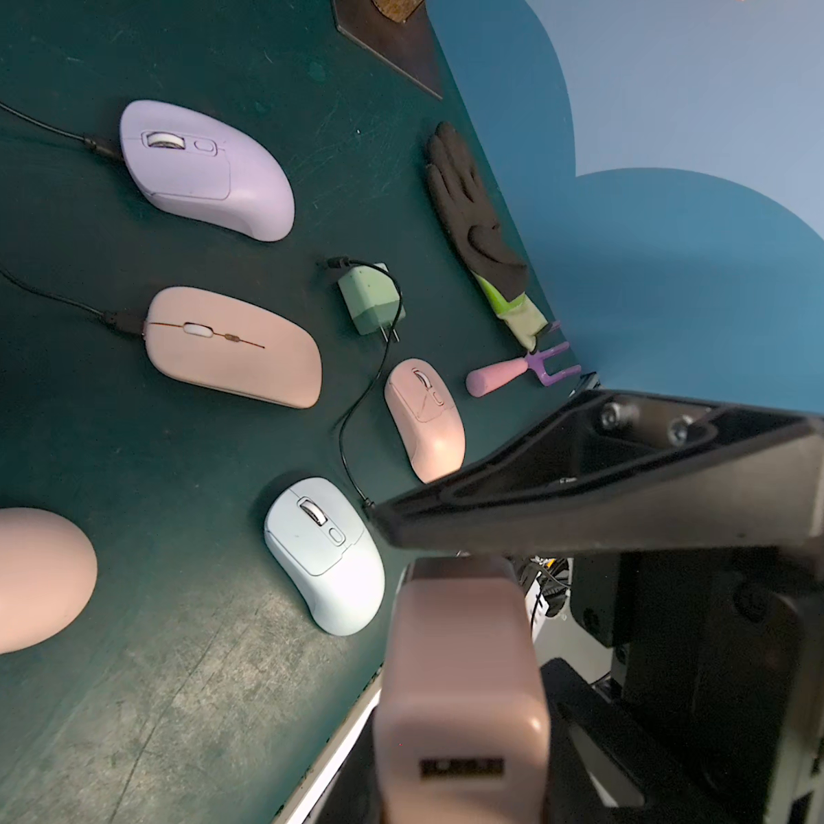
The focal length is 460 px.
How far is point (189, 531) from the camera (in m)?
0.269
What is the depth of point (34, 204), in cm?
23.9
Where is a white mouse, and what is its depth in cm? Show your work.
Position in the image: (319, 542)
Endpoints: (287, 489), (370, 620)
Size in the image = √((370 - 287)² + (620 - 489)²) = 155 px
Actual size ≈ 10.2 cm
Depth = focal length × actual size / size in the image = 460 × 10.2 / 155 = 30.3 cm
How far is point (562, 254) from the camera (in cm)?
64.6
